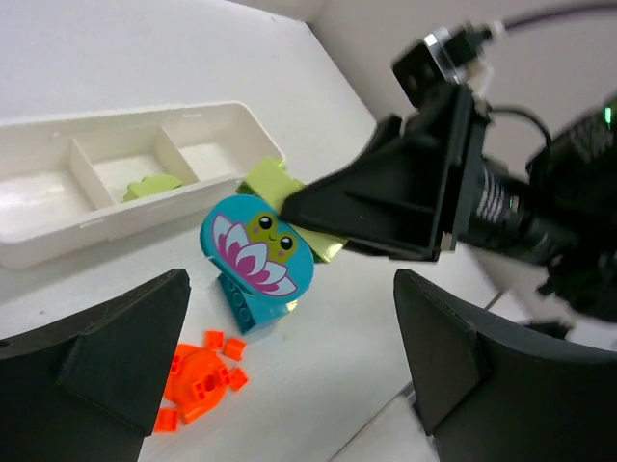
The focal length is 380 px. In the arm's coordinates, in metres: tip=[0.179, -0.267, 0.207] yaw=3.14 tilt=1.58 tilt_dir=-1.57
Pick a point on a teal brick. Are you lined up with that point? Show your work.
Teal brick: pixel (257, 252)
Where the gripper would land if lowered straight down: (149, 402)
Gap right in the image: about -0.003 m
Gap up in the image: about 0.031 m
Image right, in the arm's axes = (cos(yaw), sin(yaw)) = (cos(3.14), sin(3.14)) = (-1.000, 0.002)
Image up, in the arm's axes = (-sin(yaw), cos(yaw)) = (-0.002, -1.000)
Move = gap right * image right + gap up * image up = -0.003 * (-1.000, 0.002) + 0.031 * (-0.002, -1.000) = (0.003, -0.031) m
Goal = tip + move = (0.179, -0.267) + (0.003, -0.031) = (0.182, -0.298) m
Length of the move = sqrt(0.003^2 + (-0.031)^2) = 0.031 m
Lined up (within 0.02 m)? 0.031 >= 0.02, so no
